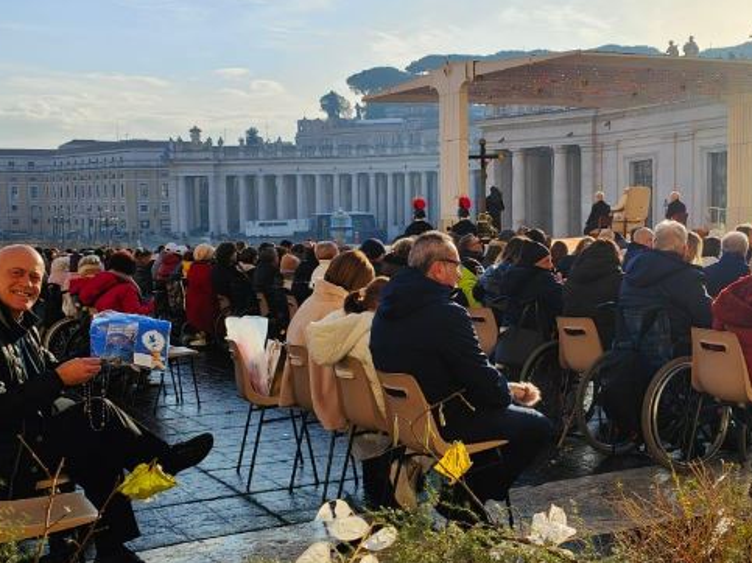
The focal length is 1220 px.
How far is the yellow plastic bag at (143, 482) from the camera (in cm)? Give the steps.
Edge pixels: (119, 493), (163, 469)
Actual size: about 12.7 cm
Apparent size = sqrt((163 - 119)^2 + (493 - 469)^2) = 50 px
Distance = focal length * actual size / apparent size = 1220 * 12.7 / 50 = 309.9 cm
